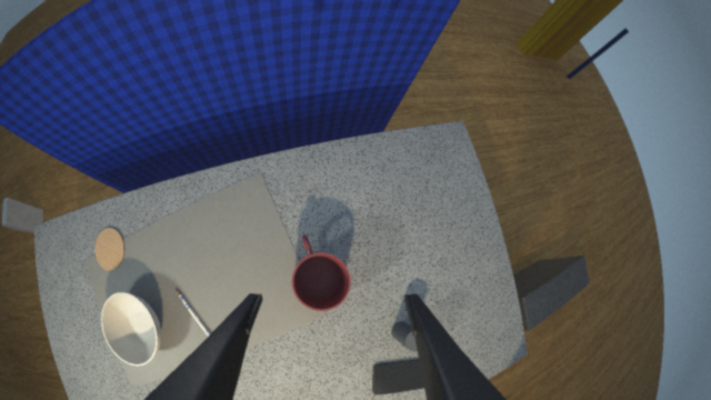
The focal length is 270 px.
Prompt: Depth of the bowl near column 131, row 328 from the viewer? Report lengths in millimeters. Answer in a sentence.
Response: The bowl near column 131, row 328 has a depth from the camera of 385 millimetres.

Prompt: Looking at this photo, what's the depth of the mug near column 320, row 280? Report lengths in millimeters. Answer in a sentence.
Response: The picture puts the mug near column 320, row 280 at a depth of 483 millimetres.

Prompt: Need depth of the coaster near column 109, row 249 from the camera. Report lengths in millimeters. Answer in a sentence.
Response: The coaster near column 109, row 249 appears at a camera distance of 412 millimetres.

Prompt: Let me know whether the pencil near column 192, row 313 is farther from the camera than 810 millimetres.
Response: No.

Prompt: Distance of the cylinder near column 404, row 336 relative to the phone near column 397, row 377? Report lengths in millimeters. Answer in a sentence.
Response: distance from the phone near column 397, row 377 to the cylinder near column 404, row 336 is roughly 124 millimetres

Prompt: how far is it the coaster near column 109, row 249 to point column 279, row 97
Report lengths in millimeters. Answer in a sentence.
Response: The coaster near column 109, row 249 and point column 279, row 97 sit about 595 millimetres from each other.

